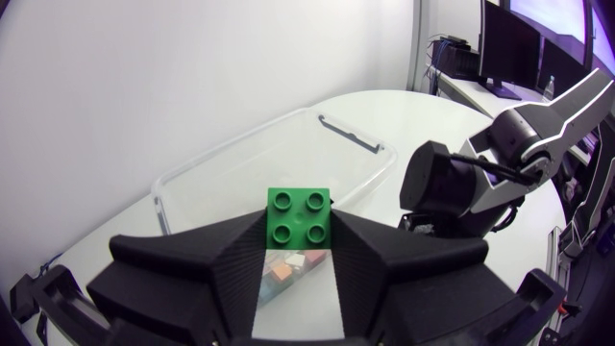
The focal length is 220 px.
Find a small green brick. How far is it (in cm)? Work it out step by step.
Position in the image: (298, 206)
Endpoints: (298, 188), (298, 249)
Span in the image = 249 - 188 = 61 px
Actual span ~ 3.0 cm
Depth = focal length * actual span / span in the image = 220 * 3.0 / 61 = 10.8 cm
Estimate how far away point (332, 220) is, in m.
0.096
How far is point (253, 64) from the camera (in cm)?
56.0
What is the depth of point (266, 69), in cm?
59.6
